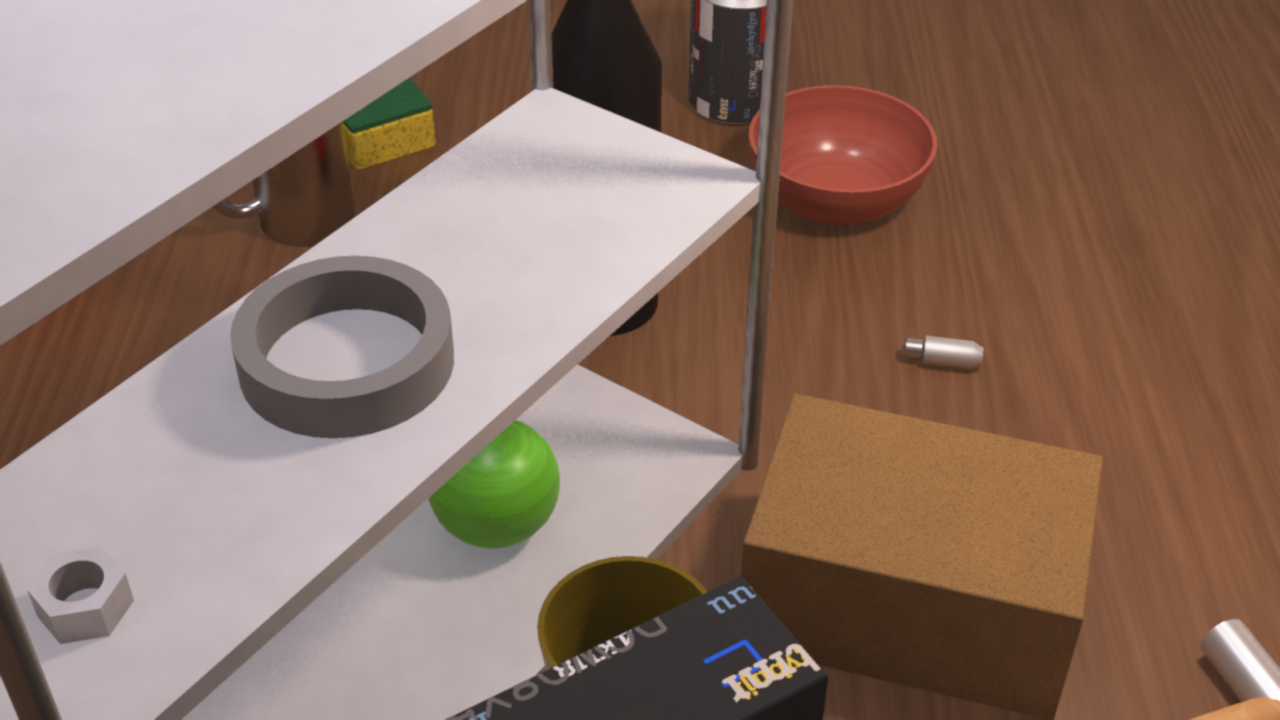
1. Checking: how far is the plug located at [944, 352] from my camera right now? Roughly is fine. Reply in plain English.
106 cm.
2. quick q: the box located at [926, 552] under 200 cm from the cam? True or false?
True
3. how far away is the spot at [463, 21] from the camera in this shot
Roughly is fine. Reply in plain English.
The camera is 59 cm from the spot at [463, 21].
4. Compute the depth of the spot at [1169, 427] in camera coordinates. Roughly is fine. Reply in plain English.
Looks like 103 cm.
